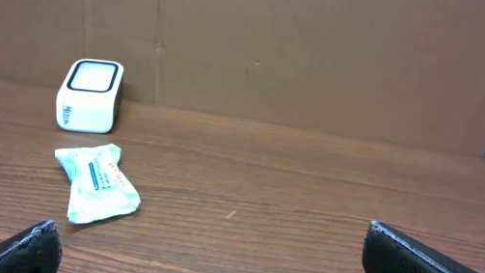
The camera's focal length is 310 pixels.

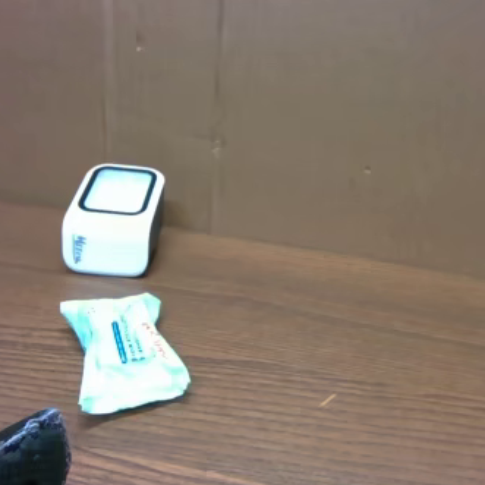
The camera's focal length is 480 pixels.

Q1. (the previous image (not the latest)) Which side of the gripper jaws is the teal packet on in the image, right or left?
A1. left

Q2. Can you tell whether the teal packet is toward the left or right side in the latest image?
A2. left

